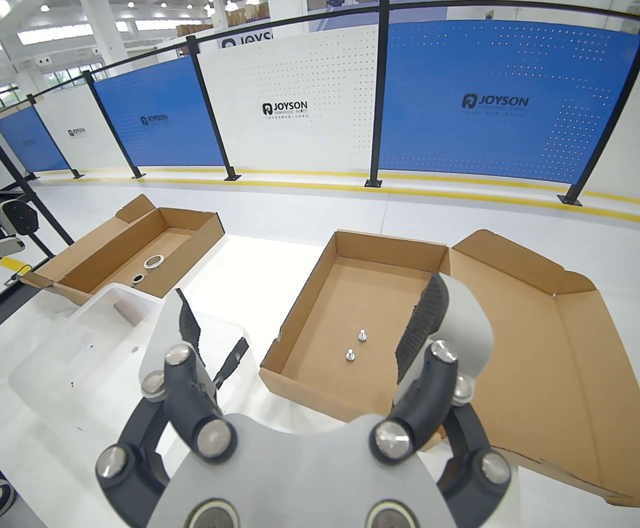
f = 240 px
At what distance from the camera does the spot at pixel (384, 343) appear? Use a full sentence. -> By my estimate, the spot at pixel (384, 343) is 0.37 meters from the camera.
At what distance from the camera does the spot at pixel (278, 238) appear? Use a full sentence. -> By my estimate, the spot at pixel (278, 238) is 1.58 meters from the camera.
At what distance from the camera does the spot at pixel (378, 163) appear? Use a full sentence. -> By my estimate, the spot at pixel (378, 163) is 1.90 meters from the camera.
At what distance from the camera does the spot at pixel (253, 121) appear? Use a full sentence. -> By my estimate, the spot at pixel (253, 121) is 1.97 meters from the camera.
